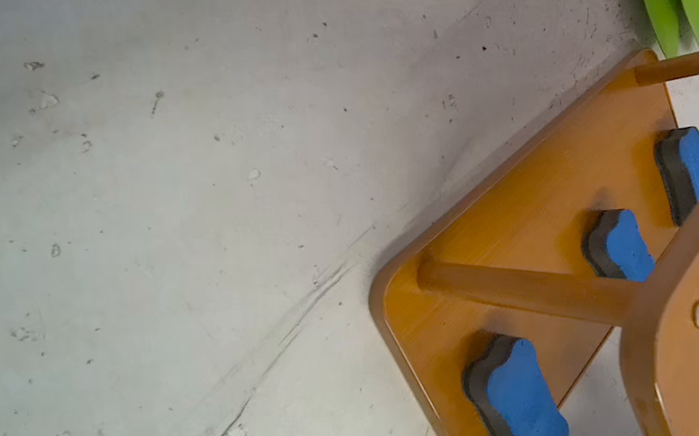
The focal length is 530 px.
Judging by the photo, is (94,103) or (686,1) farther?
(686,1)

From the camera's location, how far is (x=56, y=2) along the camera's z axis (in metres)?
0.202

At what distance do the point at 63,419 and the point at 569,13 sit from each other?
33.0cm

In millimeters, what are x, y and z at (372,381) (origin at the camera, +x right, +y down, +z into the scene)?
(13, 72, 256)

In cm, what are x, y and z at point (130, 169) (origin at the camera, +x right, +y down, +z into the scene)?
(-7.4, -1.7, 21.2)

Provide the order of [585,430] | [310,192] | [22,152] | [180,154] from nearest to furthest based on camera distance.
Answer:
[22,152]
[180,154]
[310,192]
[585,430]

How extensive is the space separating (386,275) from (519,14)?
0.567ft

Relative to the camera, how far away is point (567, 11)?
0.330 metres

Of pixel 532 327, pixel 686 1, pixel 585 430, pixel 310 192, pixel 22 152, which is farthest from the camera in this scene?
pixel 686 1

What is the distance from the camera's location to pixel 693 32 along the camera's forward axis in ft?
1.244

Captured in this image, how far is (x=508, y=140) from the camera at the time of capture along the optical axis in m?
0.302

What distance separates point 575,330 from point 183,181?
23.6 centimetres

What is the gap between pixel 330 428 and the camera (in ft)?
0.806

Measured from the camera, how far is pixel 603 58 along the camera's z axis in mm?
350

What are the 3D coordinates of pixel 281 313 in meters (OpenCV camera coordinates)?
(-0.026, 0.037, 0.236)

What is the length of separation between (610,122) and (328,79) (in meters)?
0.206

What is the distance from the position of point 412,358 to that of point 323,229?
7.1 centimetres

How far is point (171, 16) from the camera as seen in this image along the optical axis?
218 millimetres

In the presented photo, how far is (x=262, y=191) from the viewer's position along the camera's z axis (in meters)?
0.233

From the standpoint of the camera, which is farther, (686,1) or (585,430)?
(686,1)

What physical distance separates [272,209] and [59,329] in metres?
0.079

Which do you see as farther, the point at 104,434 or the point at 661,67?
the point at 661,67

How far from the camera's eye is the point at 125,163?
0.211 metres
